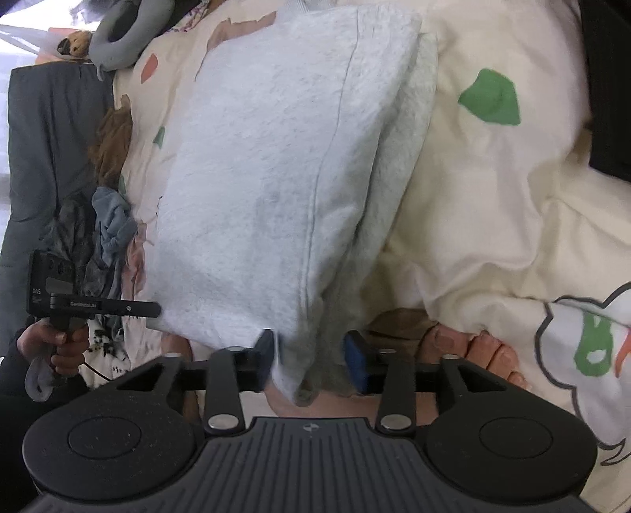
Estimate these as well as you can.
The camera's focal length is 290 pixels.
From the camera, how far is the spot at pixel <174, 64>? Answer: About 46.9cm
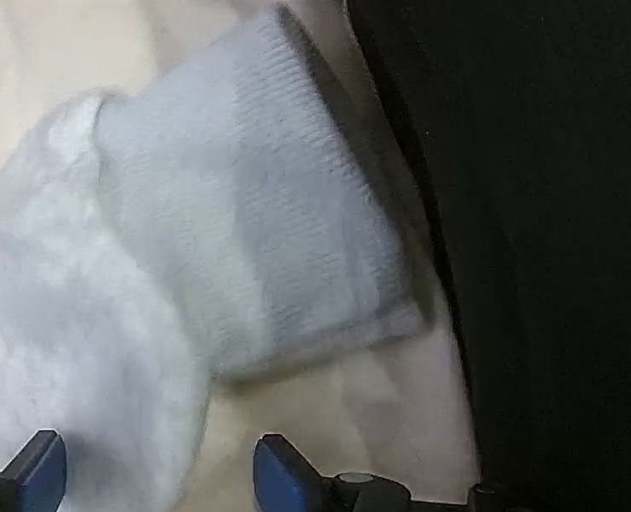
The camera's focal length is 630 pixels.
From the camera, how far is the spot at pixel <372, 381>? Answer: About 15.1cm
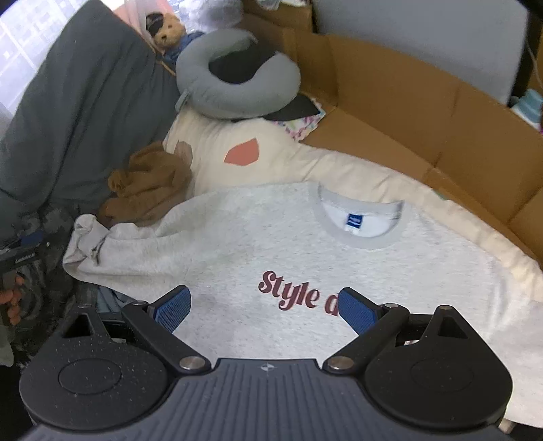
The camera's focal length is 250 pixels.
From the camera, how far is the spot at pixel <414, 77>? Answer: About 33.9cm
